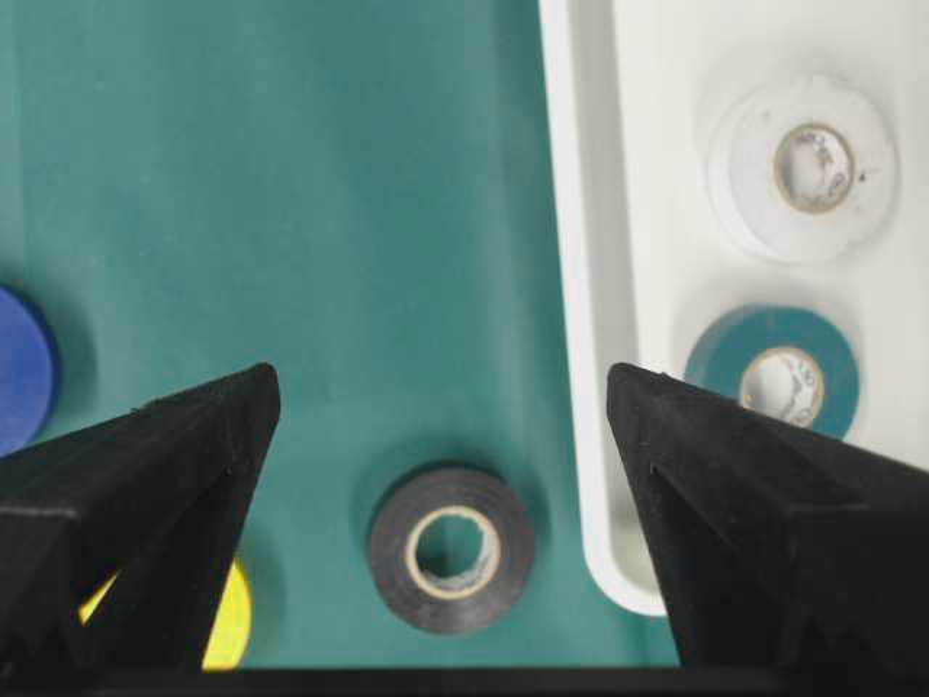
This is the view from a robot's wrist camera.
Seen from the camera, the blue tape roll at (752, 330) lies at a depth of 38 cm.
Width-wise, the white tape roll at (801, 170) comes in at 8 cm.
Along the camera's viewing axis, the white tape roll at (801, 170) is 40 cm out.
